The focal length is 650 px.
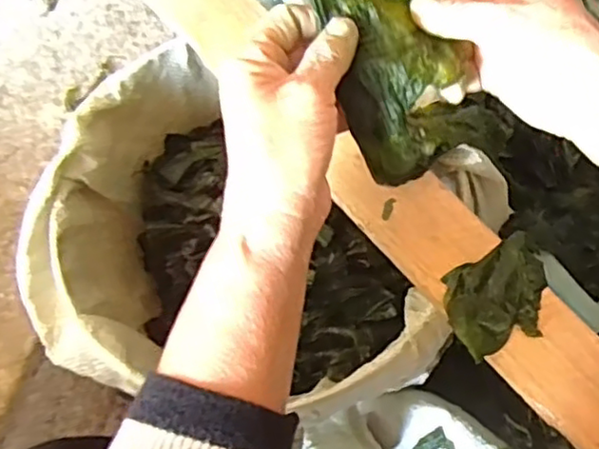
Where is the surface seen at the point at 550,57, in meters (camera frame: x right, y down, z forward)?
(0.123, -0.081, 0.304)

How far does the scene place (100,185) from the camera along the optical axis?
51.2 centimetres

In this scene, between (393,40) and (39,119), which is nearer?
(393,40)

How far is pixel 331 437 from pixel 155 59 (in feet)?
1.10

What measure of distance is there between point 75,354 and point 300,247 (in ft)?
0.78

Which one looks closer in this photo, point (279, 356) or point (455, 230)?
point (279, 356)

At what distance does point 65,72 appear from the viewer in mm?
639

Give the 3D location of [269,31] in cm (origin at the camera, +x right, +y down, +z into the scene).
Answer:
(-1.4, -9.4, 31.7)

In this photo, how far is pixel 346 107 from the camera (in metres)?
0.34

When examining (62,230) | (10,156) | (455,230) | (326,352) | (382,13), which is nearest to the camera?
(382,13)

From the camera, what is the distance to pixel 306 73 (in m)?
0.30

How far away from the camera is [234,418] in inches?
10.78

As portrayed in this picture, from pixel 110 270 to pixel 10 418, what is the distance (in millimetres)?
169

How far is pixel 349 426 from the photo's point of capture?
56.5 cm

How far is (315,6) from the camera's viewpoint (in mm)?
324

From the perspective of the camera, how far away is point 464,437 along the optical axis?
589mm

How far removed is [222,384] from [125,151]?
310 mm

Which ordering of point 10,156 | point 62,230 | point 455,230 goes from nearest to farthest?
point 455,230 < point 62,230 < point 10,156

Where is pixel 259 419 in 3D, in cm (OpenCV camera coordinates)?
(-1.6, 8.2, 28.3)

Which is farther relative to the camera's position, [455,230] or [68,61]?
[68,61]

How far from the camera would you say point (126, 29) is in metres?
0.64

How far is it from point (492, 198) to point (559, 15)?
0.19 m

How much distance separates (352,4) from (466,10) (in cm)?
5.8
